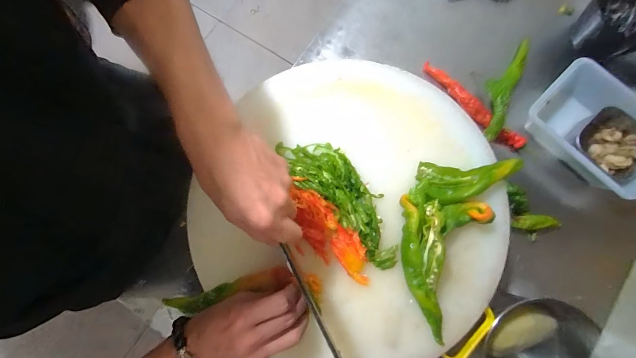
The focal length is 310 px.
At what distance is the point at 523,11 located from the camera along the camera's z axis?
1.961 feet

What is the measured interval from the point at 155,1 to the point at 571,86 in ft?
2.113

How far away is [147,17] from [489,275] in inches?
17.88

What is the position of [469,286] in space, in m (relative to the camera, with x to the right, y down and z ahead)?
(0.191, 0.136, 0.388)

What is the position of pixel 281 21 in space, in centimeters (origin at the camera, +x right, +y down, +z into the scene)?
(-17.8, -77.7, 150.9)

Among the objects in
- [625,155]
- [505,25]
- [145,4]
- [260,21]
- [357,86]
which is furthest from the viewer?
[260,21]

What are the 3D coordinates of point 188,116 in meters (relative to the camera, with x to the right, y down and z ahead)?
(-0.111, -0.054, 0.263)

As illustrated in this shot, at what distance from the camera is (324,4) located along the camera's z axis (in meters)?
1.512

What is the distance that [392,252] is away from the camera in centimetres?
39.0

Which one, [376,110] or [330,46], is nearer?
[376,110]

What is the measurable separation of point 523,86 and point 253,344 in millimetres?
668

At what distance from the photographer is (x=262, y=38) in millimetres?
1493

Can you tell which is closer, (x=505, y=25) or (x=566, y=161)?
(x=566, y=161)

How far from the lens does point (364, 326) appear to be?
37.8 cm

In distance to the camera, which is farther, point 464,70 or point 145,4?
point 464,70

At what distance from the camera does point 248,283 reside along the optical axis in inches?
14.59

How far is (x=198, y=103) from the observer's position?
0.265m

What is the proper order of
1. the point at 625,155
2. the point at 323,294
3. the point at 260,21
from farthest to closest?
1. the point at 260,21
2. the point at 625,155
3. the point at 323,294

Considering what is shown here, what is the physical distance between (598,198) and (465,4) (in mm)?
423

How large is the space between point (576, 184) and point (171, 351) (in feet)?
2.177

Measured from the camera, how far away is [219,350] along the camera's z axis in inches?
11.69

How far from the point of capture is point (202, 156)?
0.873 feet

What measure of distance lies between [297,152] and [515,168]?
0.291m
